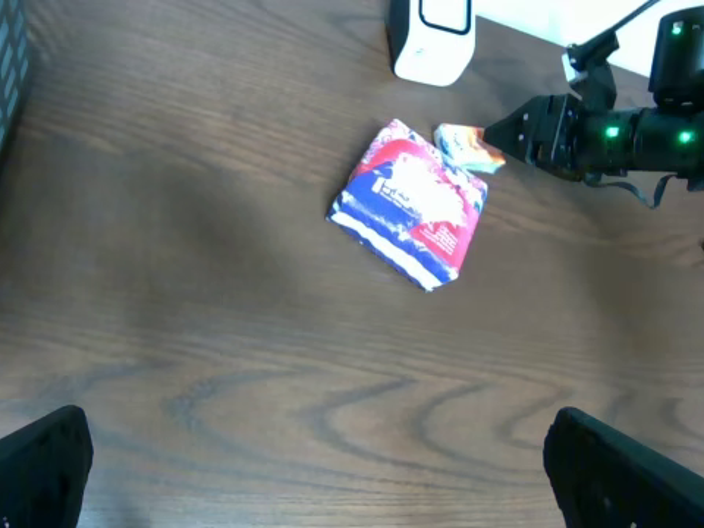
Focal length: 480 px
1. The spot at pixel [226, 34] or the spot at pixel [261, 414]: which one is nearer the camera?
spot at pixel [261, 414]
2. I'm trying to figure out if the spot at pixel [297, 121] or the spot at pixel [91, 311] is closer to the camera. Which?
spot at pixel [91, 311]
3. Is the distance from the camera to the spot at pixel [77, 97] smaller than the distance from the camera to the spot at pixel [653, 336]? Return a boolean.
True
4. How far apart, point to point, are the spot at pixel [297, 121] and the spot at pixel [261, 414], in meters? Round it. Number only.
0.30
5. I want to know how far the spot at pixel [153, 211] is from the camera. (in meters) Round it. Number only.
0.40
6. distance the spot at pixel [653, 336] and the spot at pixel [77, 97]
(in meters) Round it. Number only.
0.69
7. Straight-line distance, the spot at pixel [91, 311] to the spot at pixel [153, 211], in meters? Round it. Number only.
0.10
